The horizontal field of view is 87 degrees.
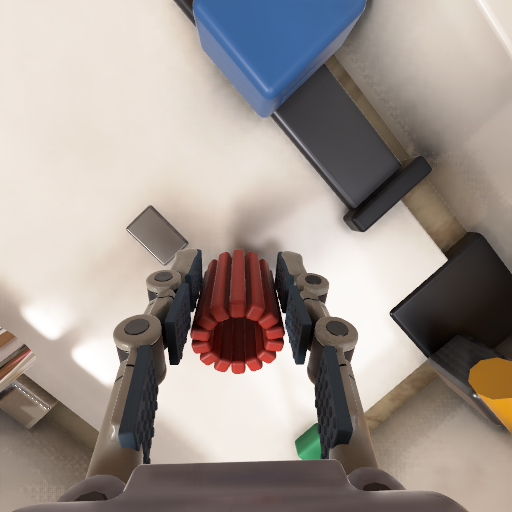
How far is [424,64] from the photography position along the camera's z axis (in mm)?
134

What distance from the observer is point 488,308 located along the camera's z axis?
205mm

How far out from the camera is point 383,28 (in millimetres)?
137

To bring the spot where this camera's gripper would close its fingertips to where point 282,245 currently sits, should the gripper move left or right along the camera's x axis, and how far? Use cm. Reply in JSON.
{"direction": "right", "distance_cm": 2.7}

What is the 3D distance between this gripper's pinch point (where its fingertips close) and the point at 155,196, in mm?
87

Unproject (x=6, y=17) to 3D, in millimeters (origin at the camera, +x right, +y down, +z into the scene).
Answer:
(-143, -137, 155)

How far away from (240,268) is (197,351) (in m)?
0.045

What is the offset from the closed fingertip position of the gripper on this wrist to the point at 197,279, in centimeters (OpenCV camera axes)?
(-2.2, -0.2, 0.2)

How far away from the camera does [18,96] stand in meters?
0.162

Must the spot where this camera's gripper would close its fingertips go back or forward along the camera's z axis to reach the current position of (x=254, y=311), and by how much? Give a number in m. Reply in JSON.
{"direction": "back", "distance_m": 0.023}

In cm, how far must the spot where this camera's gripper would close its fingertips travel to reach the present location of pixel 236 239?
5.4

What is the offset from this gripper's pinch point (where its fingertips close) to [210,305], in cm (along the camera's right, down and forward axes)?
(-1.1, 0.7, -2.0)

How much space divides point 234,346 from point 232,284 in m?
0.035

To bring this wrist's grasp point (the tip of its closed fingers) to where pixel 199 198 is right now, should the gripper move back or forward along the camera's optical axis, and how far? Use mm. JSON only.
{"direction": "forward", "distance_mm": 40}

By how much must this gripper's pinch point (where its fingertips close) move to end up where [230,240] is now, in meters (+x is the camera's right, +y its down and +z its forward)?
(-0.009, -0.025, 0.047)

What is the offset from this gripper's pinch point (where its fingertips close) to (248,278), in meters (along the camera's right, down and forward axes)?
(0.005, -0.003, -0.002)

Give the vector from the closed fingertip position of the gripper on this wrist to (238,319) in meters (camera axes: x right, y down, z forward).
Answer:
(-0.002, 0.022, 0.019)

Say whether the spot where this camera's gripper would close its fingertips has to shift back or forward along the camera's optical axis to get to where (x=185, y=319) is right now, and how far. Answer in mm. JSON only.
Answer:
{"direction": "back", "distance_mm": 25}

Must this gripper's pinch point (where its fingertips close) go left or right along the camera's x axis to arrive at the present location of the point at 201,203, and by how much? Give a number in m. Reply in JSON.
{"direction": "left", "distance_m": 0.028}

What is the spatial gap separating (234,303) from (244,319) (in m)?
0.047
